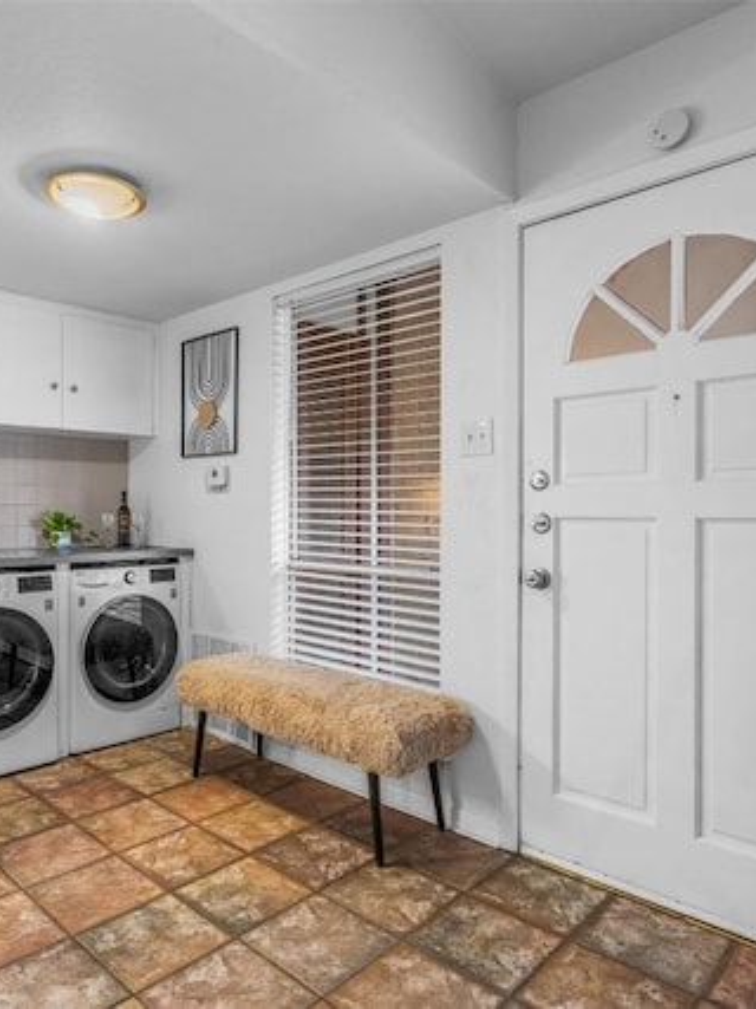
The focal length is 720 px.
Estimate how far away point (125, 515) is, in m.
4.06
